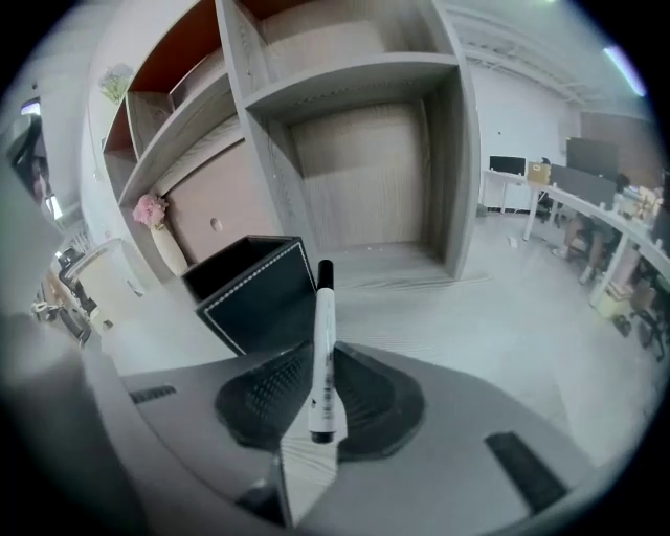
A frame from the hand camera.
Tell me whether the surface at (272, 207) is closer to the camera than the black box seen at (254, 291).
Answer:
No.
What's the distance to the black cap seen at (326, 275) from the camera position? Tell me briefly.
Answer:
14.1 cm from the camera.
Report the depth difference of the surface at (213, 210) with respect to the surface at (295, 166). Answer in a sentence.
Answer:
Depth difference is 11.2 cm.
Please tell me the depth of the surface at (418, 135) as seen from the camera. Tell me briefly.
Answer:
20.4 cm, roughly.
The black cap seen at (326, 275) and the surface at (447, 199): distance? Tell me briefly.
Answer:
About 22.2 cm.
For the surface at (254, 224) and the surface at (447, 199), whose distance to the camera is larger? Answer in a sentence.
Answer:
It's the surface at (254, 224).
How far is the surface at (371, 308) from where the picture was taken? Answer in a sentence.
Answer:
That's 19.5 cm.
